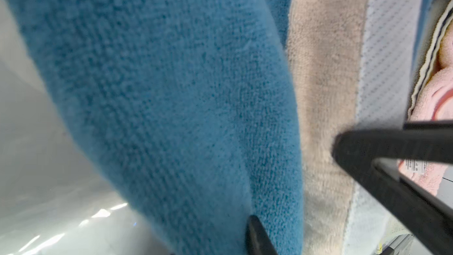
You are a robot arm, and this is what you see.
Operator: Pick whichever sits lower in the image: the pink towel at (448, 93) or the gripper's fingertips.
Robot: the gripper's fingertips
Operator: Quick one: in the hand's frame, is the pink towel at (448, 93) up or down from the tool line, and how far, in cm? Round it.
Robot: down: 3
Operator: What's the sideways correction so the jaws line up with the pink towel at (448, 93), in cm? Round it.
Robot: right: 31
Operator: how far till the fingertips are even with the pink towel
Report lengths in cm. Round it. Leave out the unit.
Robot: 20
